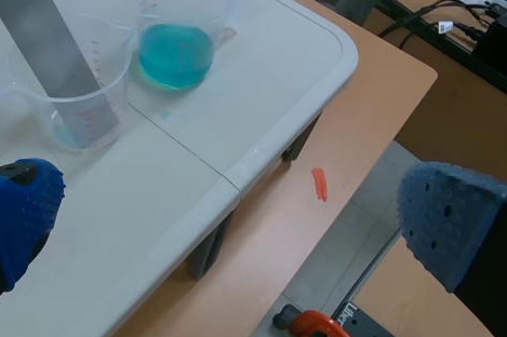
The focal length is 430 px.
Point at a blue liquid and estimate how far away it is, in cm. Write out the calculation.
Pixel: (177, 52)
Edges: (138, 53), (211, 59)
Span in pixels = √((211 − 138)² + (59 − 53)²) = 73 px
True span ≈ 7.5 cm
Distance = focal length × true span ÷ span in pixels = 430 × 7.5 ÷ 73 = 44.2 cm
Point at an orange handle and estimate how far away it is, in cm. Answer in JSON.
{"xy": [311, 322], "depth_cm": 52.4}
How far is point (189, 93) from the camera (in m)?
0.433
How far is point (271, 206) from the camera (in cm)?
63.6
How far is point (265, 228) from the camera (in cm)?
61.5
